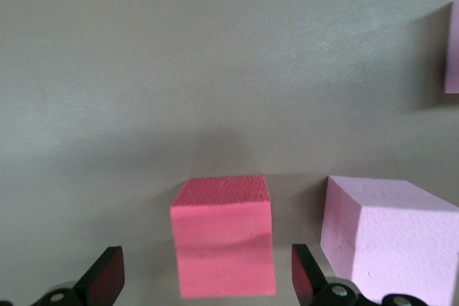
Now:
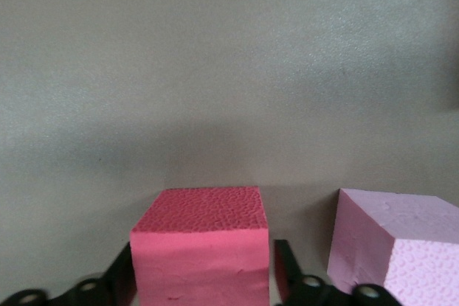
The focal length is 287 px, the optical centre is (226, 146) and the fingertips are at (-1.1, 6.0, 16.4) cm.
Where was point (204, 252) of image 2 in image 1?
[224, 219]
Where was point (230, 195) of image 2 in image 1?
[241, 181]
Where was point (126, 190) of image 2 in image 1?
[158, 180]
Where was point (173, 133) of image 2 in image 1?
[195, 134]
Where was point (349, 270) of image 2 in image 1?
[335, 237]
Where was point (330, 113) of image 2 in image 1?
[319, 116]
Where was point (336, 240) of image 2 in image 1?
[326, 217]
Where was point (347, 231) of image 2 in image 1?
[333, 208]
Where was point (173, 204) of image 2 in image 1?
[198, 188]
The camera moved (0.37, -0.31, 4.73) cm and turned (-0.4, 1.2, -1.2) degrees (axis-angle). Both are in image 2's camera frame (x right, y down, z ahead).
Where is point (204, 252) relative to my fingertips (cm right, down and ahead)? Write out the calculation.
In image 1: (224, 219)
Lens distortion: small
Corrected for the turn = (224, 219) rotated by (0.4, -1.2, 1.2) degrees = (216, 217)
Shift in y = 217 - 252 = -35 px
Pixels from centre = 217 - 146 = 71 px
Depth = (focal length * move down - pixels from centre * move ahead) / shift = (287 * (-0.31) - 71 * 4.73) / (-35) = (-88.97 - 335.83) / (-35) = -424.8 / (-35) = 12.1 cm
Right of the camera = (x - centre x) * depth / focal length = (204 - 226) * 12.1 / 287 = -0.9 cm
Down from the camera = (y - centre y) * depth / focal length = (252 - 146) * 12.1 / 287 = 4.5 cm
From the fingertips = (right, down, depth) - fingertips = (-0.9, 4.5, 12.1) - (-1.1, 6.0, 16.4) = (0.2, -1.5, -4.3) cm
Between the fingers? no
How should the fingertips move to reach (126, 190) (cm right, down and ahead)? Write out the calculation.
In image 1: (158, 180)
Lens distortion: small
Corrected for the turn = (158, 180) rotated by (0.4, -1.2, 1.2) degrees = (151, 177)
Shift in x = 151 - 126 = 25 px
Pixels from centre = 151 - 226 = -75 px
Depth = (focal length * move right - pixels from centre * move ahead) / shift = (287 * 0.37 - (-75) * 4.73) / 25 = (106.19 - (-354.75)) / 25 = 460.94 / 25 = 18.4 cm
Right of the camera = (x - centre x) * depth / focal length = (126 - 226) * 18.4 / 287 = -6.4 cm
Down from the camera = (y - centre y) * depth / focal length = (190 - 146) * 18.4 / 287 = 2.8 cm
From the fingertips = (right, down, depth) - fingertips = (-6.4, 2.8, 18.4) - (-1.1, 6.0, 16.4) = (-5.3, -3.2, 2.0) cm
Between the fingers? no
